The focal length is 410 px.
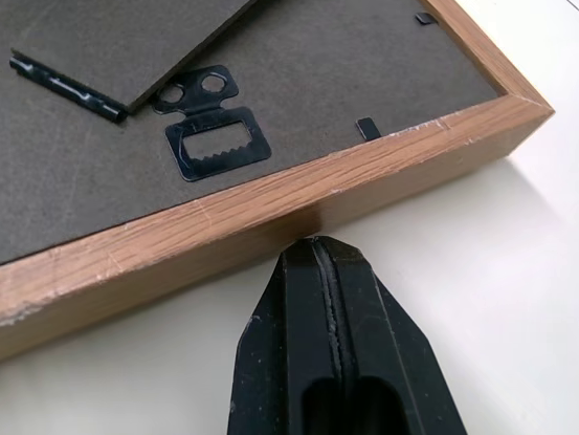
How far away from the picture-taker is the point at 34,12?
0.101m

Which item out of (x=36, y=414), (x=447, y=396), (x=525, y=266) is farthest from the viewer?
(x=525, y=266)

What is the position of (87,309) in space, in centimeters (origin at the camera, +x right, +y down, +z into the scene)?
(-3.9, 1.8, 7.7)

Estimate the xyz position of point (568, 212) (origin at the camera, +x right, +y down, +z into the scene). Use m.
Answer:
(0.088, -0.002, 0.132)

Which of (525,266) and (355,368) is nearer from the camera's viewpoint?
(355,368)

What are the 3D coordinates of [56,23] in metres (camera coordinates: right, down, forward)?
(-0.058, -0.049, 0.099)

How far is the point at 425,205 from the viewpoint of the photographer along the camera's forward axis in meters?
0.126

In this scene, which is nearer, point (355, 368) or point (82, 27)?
point (355, 368)

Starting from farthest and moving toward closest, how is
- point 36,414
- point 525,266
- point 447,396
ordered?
point 525,266, point 36,414, point 447,396

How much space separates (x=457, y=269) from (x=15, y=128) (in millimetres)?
116

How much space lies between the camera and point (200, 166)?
0.091 metres

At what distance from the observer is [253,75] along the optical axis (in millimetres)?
107

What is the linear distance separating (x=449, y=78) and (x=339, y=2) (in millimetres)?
41

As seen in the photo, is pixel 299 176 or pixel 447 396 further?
pixel 299 176

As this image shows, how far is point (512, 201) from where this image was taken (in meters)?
0.131

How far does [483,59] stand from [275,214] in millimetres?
84

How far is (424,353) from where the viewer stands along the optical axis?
0.210 ft

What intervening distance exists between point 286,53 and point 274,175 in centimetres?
4.3

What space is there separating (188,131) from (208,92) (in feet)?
0.045

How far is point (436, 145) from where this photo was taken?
0.100 m

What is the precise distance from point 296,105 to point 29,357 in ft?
0.278

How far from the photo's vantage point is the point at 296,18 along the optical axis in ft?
0.393

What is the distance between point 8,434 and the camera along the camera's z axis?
8.1 centimetres
